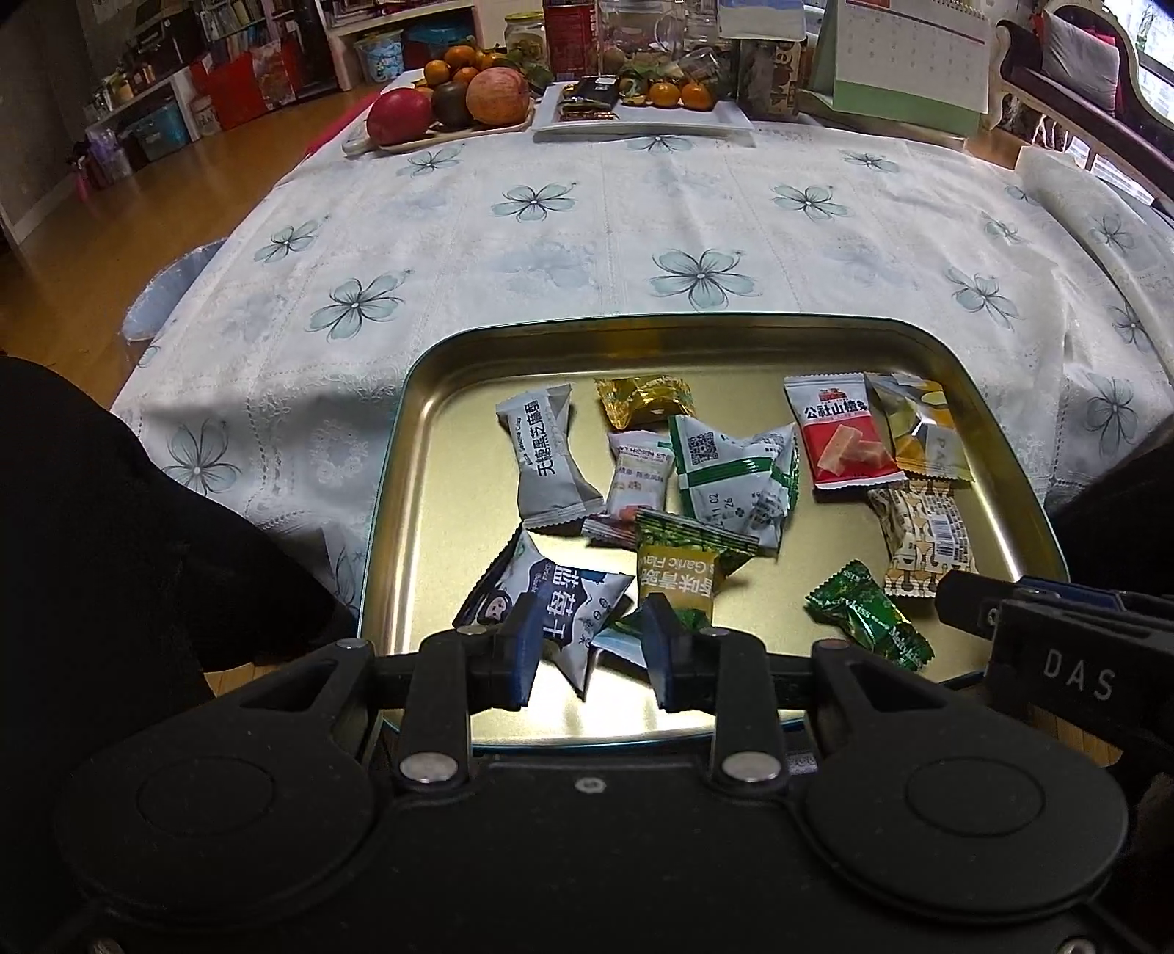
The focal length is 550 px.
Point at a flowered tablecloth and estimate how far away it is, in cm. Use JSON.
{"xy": [587, 221], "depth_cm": 40.9}
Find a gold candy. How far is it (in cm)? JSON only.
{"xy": [645, 396], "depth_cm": 26.9}
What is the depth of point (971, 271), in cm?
37.4
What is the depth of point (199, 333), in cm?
37.1
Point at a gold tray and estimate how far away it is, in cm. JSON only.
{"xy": [456, 351], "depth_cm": 28.3}
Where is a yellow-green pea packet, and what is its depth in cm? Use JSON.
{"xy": [678, 575], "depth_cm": 20.3}
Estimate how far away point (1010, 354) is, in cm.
31.1
